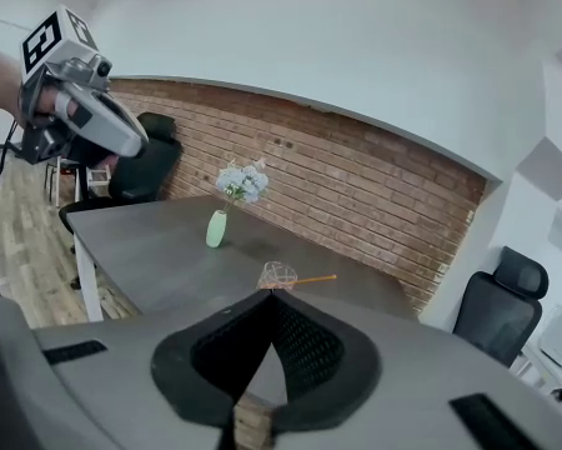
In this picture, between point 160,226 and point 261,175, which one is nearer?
point 261,175

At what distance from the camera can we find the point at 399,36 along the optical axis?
0.532 metres

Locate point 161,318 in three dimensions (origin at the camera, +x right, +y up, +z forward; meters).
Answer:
(-0.233, -0.192, 0.328)

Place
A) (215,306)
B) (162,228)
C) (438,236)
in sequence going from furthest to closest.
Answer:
(438,236) → (162,228) → (215,306)

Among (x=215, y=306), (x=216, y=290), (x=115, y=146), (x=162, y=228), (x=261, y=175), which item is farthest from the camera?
(x=162, y=228)

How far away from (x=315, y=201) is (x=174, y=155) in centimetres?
97.8

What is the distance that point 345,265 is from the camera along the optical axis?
0.880m

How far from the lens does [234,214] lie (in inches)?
38.97

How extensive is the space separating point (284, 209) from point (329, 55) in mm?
814

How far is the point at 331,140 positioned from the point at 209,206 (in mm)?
724

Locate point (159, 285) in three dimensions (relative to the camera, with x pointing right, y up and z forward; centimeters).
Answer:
(-28.4, -15.1, 39.9)

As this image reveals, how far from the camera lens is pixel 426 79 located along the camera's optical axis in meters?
0.563

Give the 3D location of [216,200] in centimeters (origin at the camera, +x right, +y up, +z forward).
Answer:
(-38.3, 13.9, 108.0)

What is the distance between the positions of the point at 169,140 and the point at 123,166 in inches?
16.48

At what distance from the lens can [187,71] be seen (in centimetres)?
87.1

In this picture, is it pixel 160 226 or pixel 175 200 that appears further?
pixel 175 200

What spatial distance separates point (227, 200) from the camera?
1.127 metres

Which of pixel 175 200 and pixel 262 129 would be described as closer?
pixel 175 200

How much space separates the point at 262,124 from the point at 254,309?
1054 millimetres

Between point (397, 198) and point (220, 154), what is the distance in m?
1.029

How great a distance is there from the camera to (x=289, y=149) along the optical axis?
3.114ft

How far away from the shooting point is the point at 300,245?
920mm

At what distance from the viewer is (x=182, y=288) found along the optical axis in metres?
0.426
